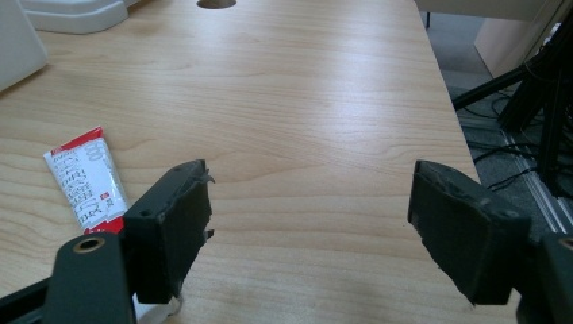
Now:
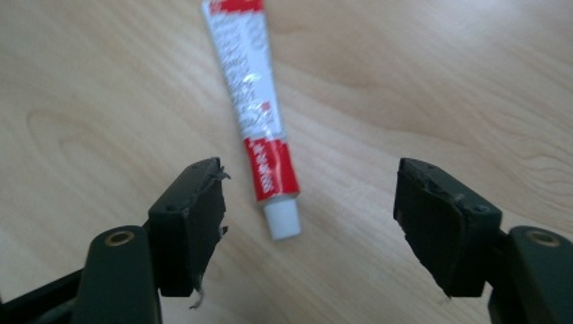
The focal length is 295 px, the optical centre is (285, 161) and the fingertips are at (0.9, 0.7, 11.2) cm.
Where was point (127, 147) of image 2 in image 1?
out of view
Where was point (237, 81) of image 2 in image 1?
[74, 189]
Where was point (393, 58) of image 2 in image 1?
[235, 132]
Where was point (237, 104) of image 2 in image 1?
[75, 207]
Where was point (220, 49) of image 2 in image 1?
[58, 174]
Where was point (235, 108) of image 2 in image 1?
[73, 210]
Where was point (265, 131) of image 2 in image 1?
[106, 214]
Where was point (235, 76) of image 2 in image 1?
[72, 186]
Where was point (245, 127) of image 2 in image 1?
[84, 221]
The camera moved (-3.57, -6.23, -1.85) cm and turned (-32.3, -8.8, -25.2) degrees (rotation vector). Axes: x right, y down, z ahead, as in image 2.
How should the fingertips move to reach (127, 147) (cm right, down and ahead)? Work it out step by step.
Match in image 1: out of view, so can't triangulate
Estimated depth ≈ 14.5 cm
Right of the camera = (x - centre x) · depth / focal length = (127 - 285) · 14.5 / 295 = -7.8 cm
Down from the camera = (y - centre y) · depth / focal length = (147 - 161) · 14.5 / 295 = -0.7 cm
Offset = (right, down, depth) - fingertips = (-7.8, -0.7, 14.5) - (0.9, 0.7, 11.2) = (-8.7, -1.4, 3.3) cm
Would closing now pinch that exact spot? no
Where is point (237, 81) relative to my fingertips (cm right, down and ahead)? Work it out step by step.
Match in image 1: (74, 189)
Lens distortion: small
With the camera's turn undone = (74, 189) rotated by (32.3, 8.8, 25.2) degrees = (149, -76)
Disparity in y = -76 - 81 = -157 px
Pixels from centre = -76 - 161 = -237 px
Depth = (focal length · move down - pixels from centre · move ahead) / disparity = (295 · (-6.23) - (-237) · (-1.85)) / (-157) = (-1837.85 - 438.45) / (-157) = -2276.3 / (-157) = 14.5 cm
Right of the camera = (x - centre x) · depth / focal length = (237 - 285) · 14.5 / 295 = -2.4 cm
Down from the camera = (y - centre y) · depth / focal length = (81 - 161) · 14.5 / 295 = -3.9 cm
Offset = (right, down, depth) - fingertips = (-2.4, -3.9, 14.5) - (0.9, 0.7, 11.2) = (-3.3, -4.6, 3.3) cm
Would closing now pinch that exact spot? no
